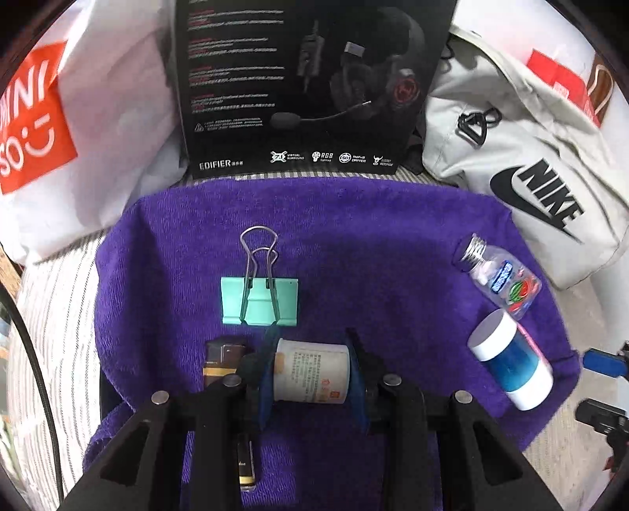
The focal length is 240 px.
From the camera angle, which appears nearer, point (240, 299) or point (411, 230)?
point (240, 299)

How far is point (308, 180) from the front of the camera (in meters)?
0.15

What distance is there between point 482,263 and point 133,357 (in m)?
0.23

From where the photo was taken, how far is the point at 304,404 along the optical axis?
111 mm

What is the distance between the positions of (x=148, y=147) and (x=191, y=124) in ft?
0.13

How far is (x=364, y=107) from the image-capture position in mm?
165

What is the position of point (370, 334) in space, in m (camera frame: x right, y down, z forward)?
(0.035, 0.036, 0.136)

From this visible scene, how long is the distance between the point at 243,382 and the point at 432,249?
170 mm

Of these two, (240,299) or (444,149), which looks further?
(444,149)

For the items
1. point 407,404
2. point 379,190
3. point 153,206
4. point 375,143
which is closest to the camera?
point 407,404

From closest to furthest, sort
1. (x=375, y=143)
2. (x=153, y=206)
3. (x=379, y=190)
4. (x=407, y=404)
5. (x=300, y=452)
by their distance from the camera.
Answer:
(x=407, y=404) < (x=300, y=452) < (x=153, y=206) < (x=379, y=190) < (x=375, y=143)

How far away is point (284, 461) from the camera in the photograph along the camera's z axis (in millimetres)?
93

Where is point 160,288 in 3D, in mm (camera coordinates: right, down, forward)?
(-91, 9, 125)

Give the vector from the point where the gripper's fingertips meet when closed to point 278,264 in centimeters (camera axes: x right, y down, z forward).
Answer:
(-2.0, -4.0, 2.1)

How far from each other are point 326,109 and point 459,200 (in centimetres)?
14.0

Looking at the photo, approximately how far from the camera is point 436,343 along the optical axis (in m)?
0.14

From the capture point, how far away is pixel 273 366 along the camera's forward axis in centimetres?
9.4

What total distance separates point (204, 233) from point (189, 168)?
3.84 inches

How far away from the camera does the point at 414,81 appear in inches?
5.64

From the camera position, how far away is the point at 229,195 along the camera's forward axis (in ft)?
0.47

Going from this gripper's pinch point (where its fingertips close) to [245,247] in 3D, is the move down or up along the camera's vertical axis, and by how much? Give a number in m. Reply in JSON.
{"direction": "up", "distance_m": 0.051}

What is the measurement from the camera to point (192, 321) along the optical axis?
124 millimetres

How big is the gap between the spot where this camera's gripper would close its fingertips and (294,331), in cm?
0.9

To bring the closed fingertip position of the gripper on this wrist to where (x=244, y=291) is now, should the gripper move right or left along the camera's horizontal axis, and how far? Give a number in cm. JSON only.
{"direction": "left", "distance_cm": 3.4}

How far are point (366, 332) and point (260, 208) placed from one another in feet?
0.34

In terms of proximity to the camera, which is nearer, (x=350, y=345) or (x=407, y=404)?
(x=407, y=404)

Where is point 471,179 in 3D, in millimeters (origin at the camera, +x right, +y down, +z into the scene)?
(168, -98, 198)
